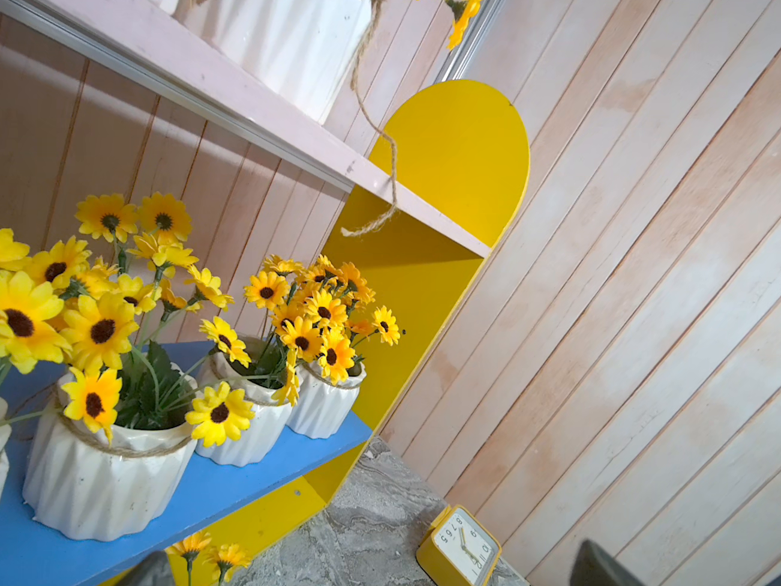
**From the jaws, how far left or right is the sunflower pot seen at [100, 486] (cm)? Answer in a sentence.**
The sideways correction needed to align the end effector with the sunflower pot seen at [100, 486] is 15.6 cm to the left.

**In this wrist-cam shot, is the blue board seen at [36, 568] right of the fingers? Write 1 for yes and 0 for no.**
0

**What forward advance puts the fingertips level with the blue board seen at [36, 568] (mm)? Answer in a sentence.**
The approach depth from the fingertips to the blue board seen at [36, 568] is about 82 mm.

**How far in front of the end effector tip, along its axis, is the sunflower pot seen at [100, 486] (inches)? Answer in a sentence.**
The fingertips would draw level with the sunflower pot seen at [100, 486] after a forward move of 4.2 in.

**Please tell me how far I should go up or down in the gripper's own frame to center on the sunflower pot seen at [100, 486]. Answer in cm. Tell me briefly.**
It's 8.9 cm down in the gripper's frame.

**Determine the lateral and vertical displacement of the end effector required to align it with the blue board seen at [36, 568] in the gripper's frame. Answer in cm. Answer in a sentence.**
It's 18.7 cm to the left and 12.2 cm down in the gripper's frame.

